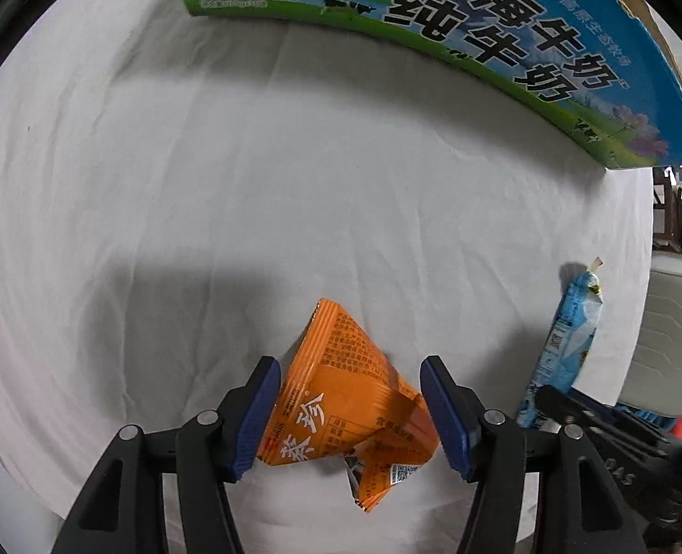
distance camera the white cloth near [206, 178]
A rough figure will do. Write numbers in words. one hundred twenty-seven millimetres
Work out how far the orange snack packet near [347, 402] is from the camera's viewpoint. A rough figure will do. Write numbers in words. one hundred twelve millimetres
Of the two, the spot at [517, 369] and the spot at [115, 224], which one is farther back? the spot at [517, 369]
